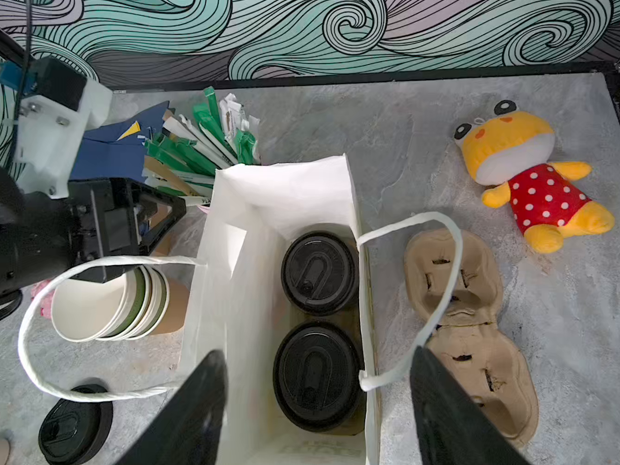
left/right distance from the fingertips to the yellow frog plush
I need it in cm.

25.9 centimeters to the right

